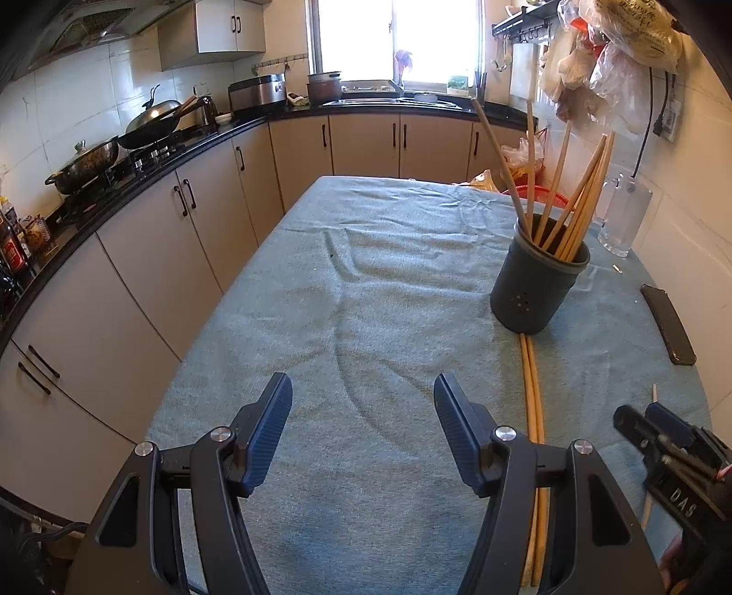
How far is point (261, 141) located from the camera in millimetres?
1242

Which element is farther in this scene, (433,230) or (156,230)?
(156,230)

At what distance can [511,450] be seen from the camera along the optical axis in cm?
6.5

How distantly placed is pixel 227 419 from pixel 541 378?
283 millimetres

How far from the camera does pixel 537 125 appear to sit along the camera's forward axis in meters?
0.981

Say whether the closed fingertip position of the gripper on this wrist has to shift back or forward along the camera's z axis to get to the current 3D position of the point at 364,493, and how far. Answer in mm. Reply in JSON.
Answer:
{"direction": "forward", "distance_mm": 33}

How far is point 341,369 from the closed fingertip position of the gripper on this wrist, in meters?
0.110

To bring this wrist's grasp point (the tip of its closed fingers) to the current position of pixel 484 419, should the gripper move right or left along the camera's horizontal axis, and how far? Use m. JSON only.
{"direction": "right", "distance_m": 0.040}

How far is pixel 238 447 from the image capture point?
7.0 centimetres

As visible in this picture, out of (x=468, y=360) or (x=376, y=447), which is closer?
(x=376, y=447)

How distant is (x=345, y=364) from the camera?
0.240 m

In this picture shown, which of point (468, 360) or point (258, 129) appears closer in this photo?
point (468, 360)

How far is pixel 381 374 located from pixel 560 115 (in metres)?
1.141

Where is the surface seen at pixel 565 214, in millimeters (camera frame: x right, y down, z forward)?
(200, -90, 216)

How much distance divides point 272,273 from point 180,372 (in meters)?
0.159

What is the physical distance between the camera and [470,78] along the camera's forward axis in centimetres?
129.0

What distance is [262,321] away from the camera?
0.274m

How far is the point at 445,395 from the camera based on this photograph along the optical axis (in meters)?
0.101

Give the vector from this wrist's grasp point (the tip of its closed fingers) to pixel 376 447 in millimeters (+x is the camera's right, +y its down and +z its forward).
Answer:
(9, 70, 58)

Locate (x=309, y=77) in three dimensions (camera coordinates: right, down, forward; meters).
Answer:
(-0.337, -1.413, 1.300)

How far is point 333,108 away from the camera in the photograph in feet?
3.837

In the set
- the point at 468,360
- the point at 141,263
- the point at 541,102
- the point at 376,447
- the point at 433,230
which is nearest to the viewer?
the point at 376,447

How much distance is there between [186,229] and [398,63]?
58.94 inches

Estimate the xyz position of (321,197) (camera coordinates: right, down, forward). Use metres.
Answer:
(-0.074, -0.191, 0.471)

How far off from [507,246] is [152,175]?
994 millimetres

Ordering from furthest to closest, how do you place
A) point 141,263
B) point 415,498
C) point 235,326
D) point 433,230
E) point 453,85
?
point 453,85 → point 141,263 → point 433,230 → point 235,326 → point 415,498

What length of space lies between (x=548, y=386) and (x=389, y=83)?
6.507ft
